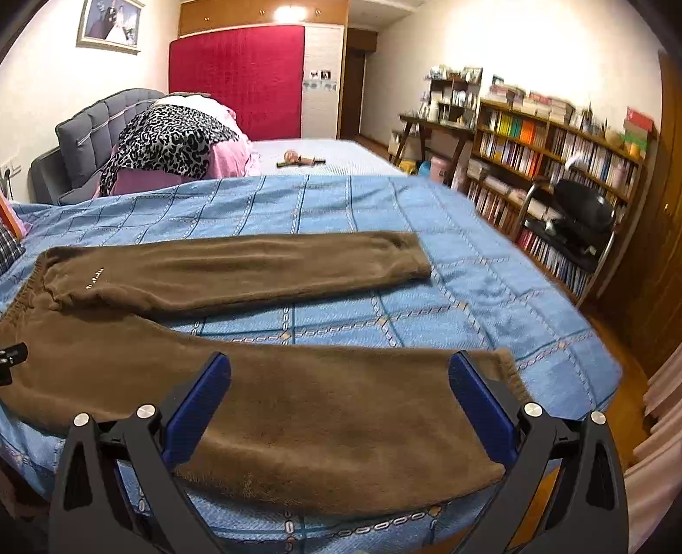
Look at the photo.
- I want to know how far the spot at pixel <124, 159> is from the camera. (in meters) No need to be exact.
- Roughly 0.85 meters.
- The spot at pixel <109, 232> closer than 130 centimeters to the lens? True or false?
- True.
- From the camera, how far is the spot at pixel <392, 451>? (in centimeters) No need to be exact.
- Roughly 20 centimeters.
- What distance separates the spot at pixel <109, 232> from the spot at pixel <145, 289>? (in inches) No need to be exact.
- Roughly 15 inches.
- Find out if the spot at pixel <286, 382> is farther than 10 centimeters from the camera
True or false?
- True.
